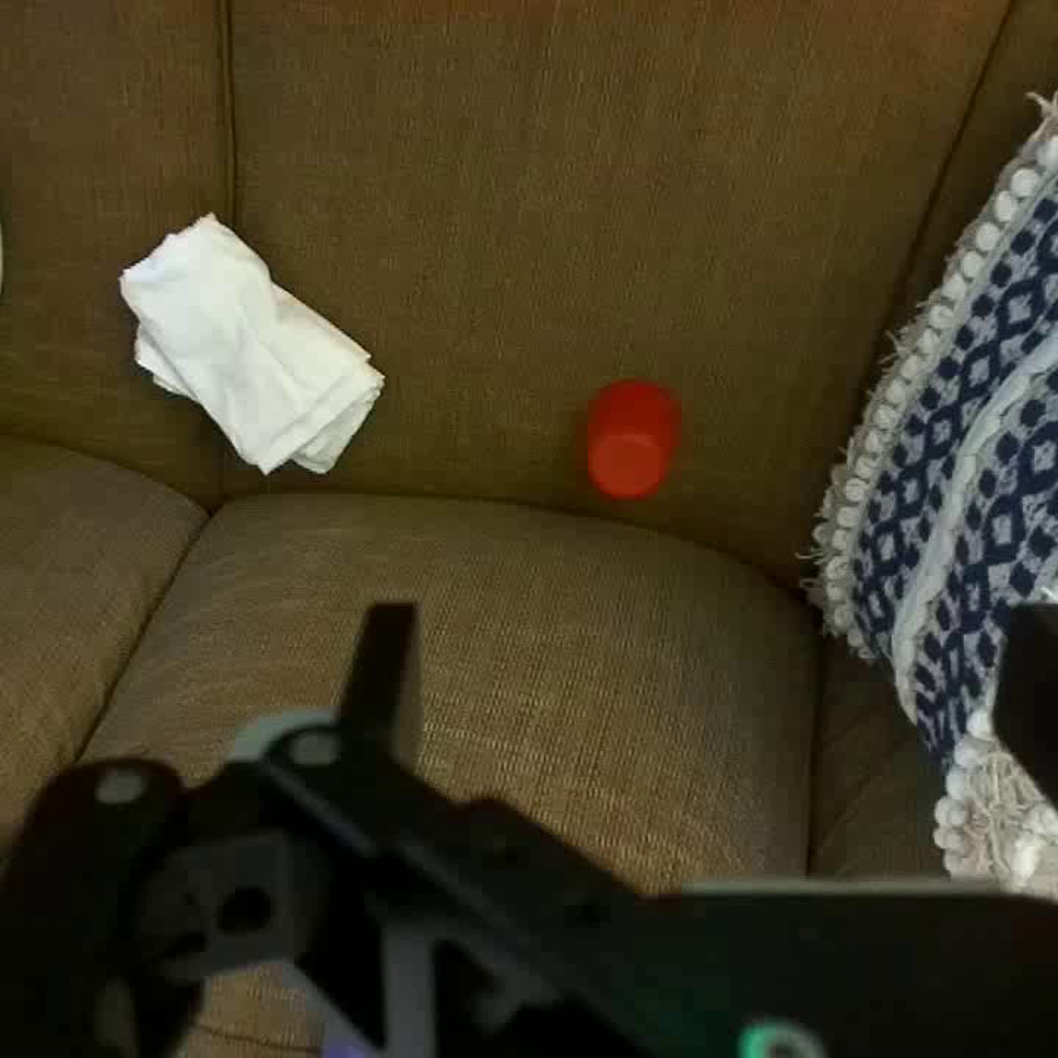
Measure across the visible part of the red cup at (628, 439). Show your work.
Physical size ≈ 6.4 cm
Edges: (588, 437), (675, 442)
Size in the image = √((675 − 588)² + (442 − 437)²) = 87 px
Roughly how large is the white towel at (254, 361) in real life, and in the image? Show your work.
Physical size ≈ 21.1 cm
Edges: (143, 262), (347, 444)
Size in the image = √((347 − 143)² + (444 − 262)²) = 273 px
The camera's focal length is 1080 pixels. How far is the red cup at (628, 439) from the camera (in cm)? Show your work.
Distance = focal length × physical size / size in the image = 1080 × 6.4 / 87 = 79.4 cm
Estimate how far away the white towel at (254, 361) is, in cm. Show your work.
Distance = focal length × physical size / size in the image = 1080 × 21.1 / 273 = 83.5 cm
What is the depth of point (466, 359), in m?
0.86
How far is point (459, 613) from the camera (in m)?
0.80
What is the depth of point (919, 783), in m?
0.71
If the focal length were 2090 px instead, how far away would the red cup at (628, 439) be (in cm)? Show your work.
Distance = focal length × physical size / size in the image = 2090 × 6.4 / 87 = 153.7 cm
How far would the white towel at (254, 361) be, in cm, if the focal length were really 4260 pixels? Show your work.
Distance = focal length × physical size / size in the image = 4260 × 21.1 / 273 = 329.3 cm
